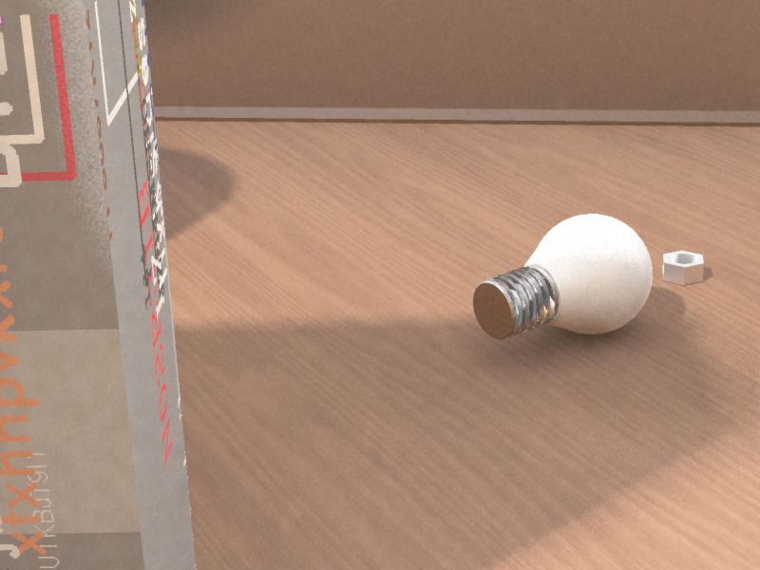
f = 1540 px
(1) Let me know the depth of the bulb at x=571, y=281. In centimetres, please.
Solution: approx. 33.9 cm
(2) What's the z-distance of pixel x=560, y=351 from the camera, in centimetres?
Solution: approx. 34.9 cm
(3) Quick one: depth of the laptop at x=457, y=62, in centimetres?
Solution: approx. 48.9 cm
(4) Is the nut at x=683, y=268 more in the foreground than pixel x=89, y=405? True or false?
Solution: false
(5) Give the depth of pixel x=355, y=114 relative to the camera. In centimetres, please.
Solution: approx. 51.4 cm
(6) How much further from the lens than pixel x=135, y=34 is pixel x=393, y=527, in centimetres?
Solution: approx. 6.5 cm
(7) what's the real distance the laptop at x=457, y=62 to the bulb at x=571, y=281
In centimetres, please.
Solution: approx. 16.6 cm
